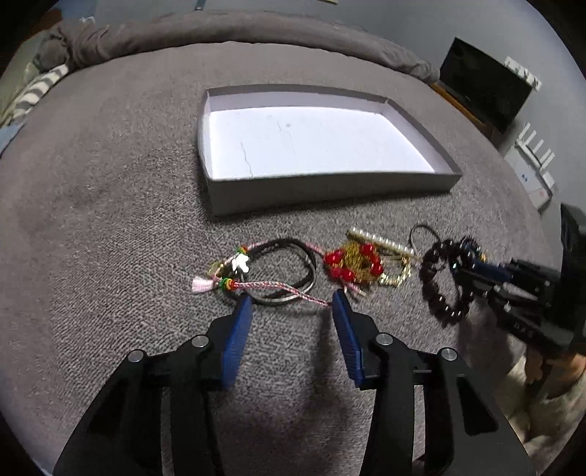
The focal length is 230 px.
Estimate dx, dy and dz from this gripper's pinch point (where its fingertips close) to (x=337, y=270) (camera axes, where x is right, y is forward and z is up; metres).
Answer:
(0.029, 0.014, 0.016)

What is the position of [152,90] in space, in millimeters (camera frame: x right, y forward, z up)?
(-242, 267, 261)

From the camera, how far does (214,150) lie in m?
0.203

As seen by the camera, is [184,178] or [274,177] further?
[184,178]

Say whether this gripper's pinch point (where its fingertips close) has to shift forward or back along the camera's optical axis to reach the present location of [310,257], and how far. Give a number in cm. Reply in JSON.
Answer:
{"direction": "forward", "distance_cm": 2.4}

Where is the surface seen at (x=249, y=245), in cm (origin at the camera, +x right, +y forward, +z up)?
(-3.0, 15.3, -0.3)

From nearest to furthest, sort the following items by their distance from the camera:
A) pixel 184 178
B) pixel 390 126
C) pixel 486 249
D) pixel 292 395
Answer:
pixel 292 395 < pixel 184 178 < pixel 486 249 < pixel 390 126

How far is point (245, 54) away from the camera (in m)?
0.420

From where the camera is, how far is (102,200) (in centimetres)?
15.1

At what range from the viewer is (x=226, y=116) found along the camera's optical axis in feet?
0.798

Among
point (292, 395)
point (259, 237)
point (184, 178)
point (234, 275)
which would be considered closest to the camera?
point (292, 395)

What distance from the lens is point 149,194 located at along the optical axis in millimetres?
163

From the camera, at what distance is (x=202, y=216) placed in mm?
162

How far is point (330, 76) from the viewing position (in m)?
0.408

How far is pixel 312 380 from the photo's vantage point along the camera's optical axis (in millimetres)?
117

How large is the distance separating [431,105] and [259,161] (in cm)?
64.1

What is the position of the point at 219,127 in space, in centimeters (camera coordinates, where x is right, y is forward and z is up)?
(-8.5, 22.9, 13.3)

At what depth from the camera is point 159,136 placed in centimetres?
20.3

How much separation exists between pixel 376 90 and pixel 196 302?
0.563 metres

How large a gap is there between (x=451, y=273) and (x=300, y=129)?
9.06 inches

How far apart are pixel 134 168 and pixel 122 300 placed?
135 millimetres

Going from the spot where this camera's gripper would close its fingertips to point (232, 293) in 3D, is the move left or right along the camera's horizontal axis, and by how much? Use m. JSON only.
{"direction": "left", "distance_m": 0.036}

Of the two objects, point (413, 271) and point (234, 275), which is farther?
point (413, 271)

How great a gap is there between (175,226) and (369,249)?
0.143m

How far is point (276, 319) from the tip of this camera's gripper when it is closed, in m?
0.015

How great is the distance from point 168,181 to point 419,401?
0.275m

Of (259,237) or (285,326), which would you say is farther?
(259,237)
